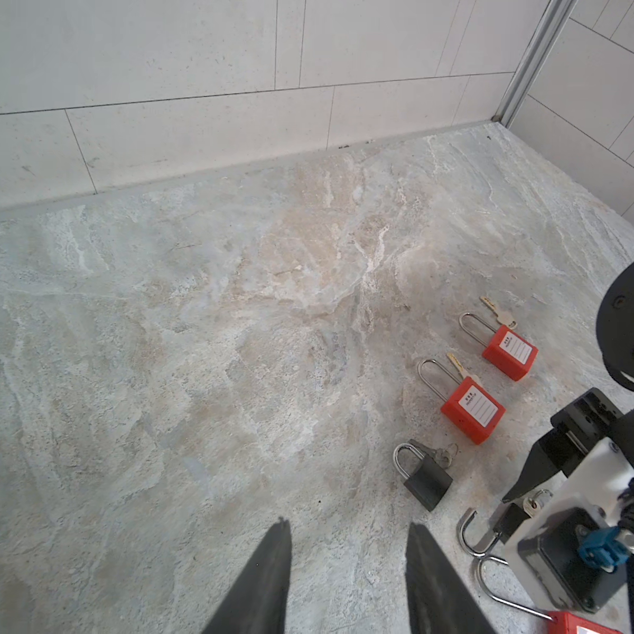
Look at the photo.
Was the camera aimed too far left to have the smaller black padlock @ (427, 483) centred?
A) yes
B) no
A)

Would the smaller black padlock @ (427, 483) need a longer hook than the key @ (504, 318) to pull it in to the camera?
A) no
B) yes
A)

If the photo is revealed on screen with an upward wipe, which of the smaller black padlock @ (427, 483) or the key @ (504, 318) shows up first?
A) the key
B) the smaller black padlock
B)

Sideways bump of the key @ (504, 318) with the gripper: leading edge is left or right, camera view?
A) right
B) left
A)

